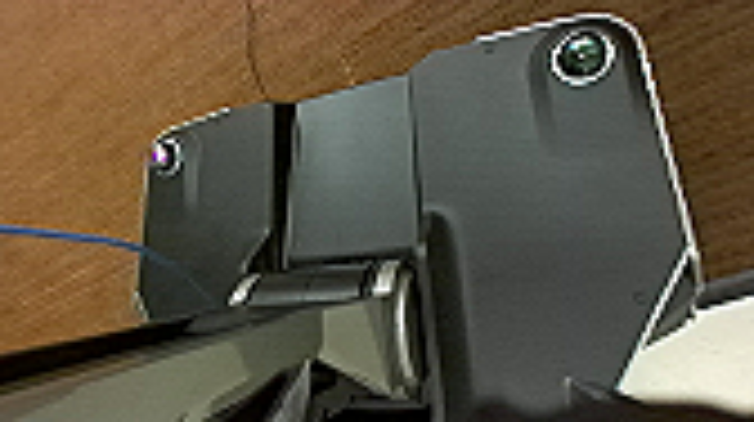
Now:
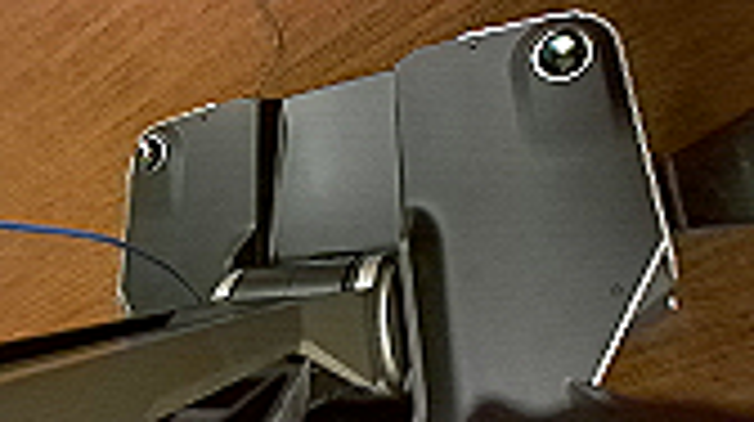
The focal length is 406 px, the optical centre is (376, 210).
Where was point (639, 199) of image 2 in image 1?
[662, 204]
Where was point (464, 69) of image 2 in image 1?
[480, 73]
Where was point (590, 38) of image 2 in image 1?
[611, 42]
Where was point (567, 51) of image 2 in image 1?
[587, 55]
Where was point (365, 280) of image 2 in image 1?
[383, 285]
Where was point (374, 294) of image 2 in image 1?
[392, 299]
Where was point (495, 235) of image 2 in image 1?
[514, 241]
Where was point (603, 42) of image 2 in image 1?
[625, 46]
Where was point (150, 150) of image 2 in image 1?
[164, 154]
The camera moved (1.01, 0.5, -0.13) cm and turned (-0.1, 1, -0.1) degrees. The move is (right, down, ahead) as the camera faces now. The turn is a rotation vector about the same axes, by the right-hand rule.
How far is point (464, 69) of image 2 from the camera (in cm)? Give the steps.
Match in image 1: (480, 73)
Lens distortion: small
Without the rotation = (480, 73) rotated by (0.1, -1, 0.1) degrees = (473, 73)
Parallax in x = 473 - 464 = 9 px, too small to triangulate
Depth ~ 44.7 cm
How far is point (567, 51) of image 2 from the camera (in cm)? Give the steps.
Match in image 1: (587, 55)
Lens distortion: small
Without the rotation = (587, 55) rotated by (0.1, -1, 0.1) degrees = (578, 56)
Parallax in x = 578 - 567 = 11 px
Pixels from centre = 578 - 376 = 202 px
Depth = (focal length * move right - pixels from centre * move ahead) / parallax = (406 * 1.01 - 202 * (-0.13)) / 11 = (410.06 - (-26.26)) / 11 = 436.32 / 11 = 39.7 cm
